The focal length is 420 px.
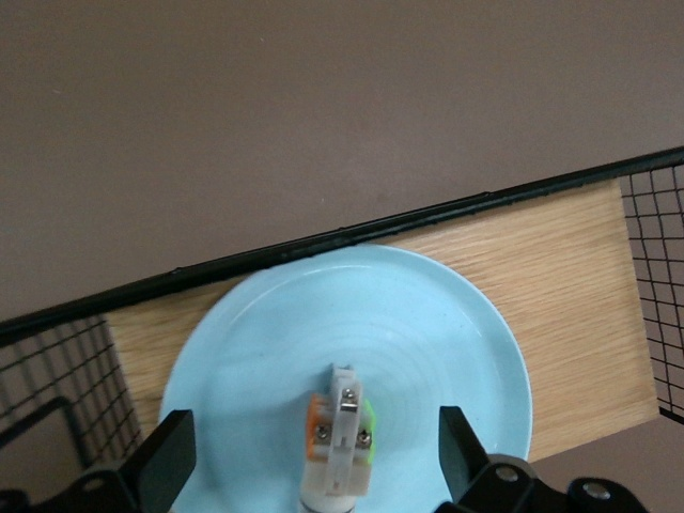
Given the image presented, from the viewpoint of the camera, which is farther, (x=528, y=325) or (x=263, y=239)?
(x=263, y=239)

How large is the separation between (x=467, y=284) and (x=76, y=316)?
17.3 centimetres

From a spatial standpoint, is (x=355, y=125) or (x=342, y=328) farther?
(x=355, y=125)

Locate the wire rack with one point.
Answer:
(665,280)

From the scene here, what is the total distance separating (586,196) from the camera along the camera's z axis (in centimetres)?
23.8

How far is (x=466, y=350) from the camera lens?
224 millimetres

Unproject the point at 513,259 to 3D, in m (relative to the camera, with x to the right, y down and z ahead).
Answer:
(0.095, -0.001, 0.234)

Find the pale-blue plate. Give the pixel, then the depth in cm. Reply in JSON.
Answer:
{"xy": [428, 320], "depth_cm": 22.1}

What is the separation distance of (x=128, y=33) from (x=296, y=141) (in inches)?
6.39

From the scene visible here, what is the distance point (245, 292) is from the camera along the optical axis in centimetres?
19.8

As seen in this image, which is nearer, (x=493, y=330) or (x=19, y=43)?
(x=493, y=330)

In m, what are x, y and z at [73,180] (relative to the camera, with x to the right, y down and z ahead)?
(-0.227, -0.068, 0.343)

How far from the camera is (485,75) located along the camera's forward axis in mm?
392

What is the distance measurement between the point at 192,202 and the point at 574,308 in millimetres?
302

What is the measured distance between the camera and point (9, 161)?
335mm

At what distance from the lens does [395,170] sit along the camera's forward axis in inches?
15.14

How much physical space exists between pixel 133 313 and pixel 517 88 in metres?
0.386

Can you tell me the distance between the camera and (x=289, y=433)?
21.5 centimetres

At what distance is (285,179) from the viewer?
1.213ft
